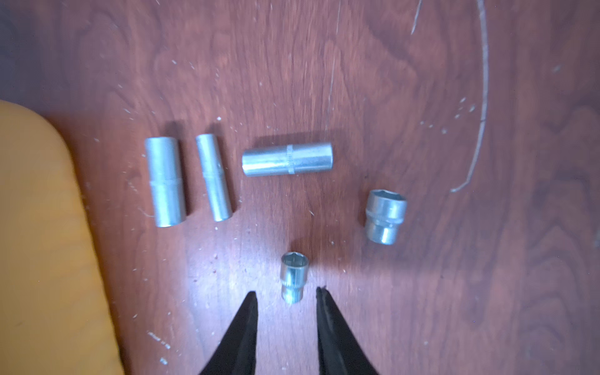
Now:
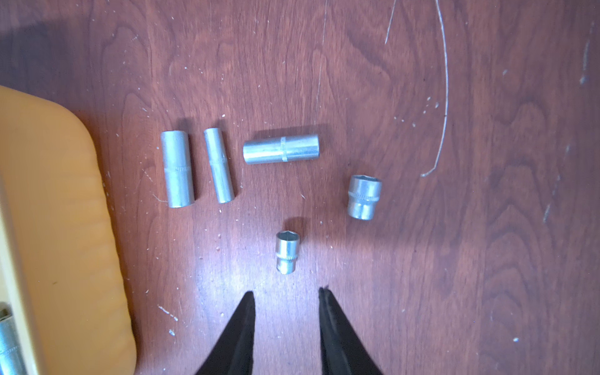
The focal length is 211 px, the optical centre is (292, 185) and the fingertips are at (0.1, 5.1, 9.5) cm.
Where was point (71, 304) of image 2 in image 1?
[42, 344]
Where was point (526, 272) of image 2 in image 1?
[571, 303]
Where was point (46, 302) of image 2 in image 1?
[8, 349]
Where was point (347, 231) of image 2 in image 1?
[362, 253]
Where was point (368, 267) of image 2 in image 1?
[386, 295]
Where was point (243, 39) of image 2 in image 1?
[241, 28]
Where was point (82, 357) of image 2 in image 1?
out of view
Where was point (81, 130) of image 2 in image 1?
[53, 136]
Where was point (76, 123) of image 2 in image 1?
[47, 128]
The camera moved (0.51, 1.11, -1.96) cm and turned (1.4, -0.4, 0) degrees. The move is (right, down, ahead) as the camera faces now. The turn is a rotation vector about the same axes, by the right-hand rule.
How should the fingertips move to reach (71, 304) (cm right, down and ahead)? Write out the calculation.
In image 1: (42, 344)
Lens distortion: small
With the camera's turn undone = (42, 344) rotated by (-1.4, 0.4, 0) degrees = (41, 351)
Disparity in y = 351 − 304 = 47 px
Pixels from centre = 351 − 185 = 166 px
Depth = (focal length × move down − pixels from centre × move ahead) / disparity = (211 × 1.11 − 166 × (-1.96)) / 47 = (234.21 − (-325.36)) / 47 = 559.57 / 47 = 11.9 cm
Right of the camera ≈ -12.5 cm
Down from the camera ≈ 6.3 cm
From the fingertips = (right, down, depth) − fingertips = (-12.5, 6.3, 11.9) − (0.1, 5.1, 9.5) = (-12.6, 1.2, 2.4) cm
Is that point where the fingertips would close? no
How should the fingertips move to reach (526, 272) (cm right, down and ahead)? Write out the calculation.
In image 1: (571, 303)
Lens distortion: small
With the camera's turn undone = (571, 303) rotated by (-1.4, 0.4, 0) degrees = (579, 311)
Disparity in x = 579 − 526 = 53 px
Pixels from centre = 579 − 292 = 287 px
Depth = (focal length × move right − pixels from centre × move ahead) / disparity = (211 × 0.51 − 287 × (-1.96)) / 53 = (107.61 − (-562.52)) / 53 = 670.13 / 53 = 12.6 cm
Right of the camera ≈ 14.1 cm
Down from the camera ≈ 4.9 cm
From the fingertips = (right, down, depth) − fingertips = (14.1, 4.9, 12.6) − (0.1, 5.1, 9.5) = (14.0, -0.2, 3.1) cm
Is that point where the fingertips would close? no
